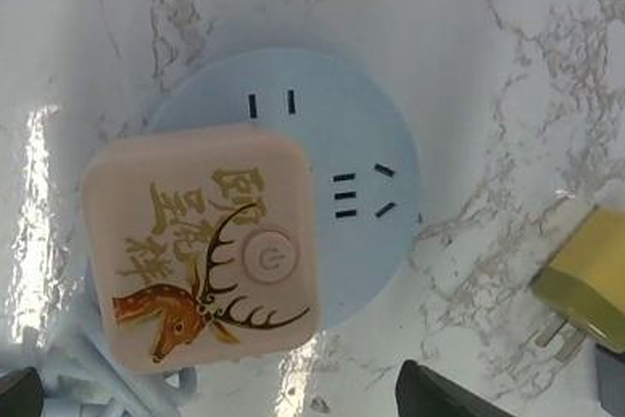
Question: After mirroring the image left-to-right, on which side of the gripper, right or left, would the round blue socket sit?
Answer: left

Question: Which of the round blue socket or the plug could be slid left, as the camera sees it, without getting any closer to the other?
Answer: the plug

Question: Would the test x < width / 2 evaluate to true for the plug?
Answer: yes

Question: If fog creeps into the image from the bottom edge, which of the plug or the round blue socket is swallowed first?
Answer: the plug

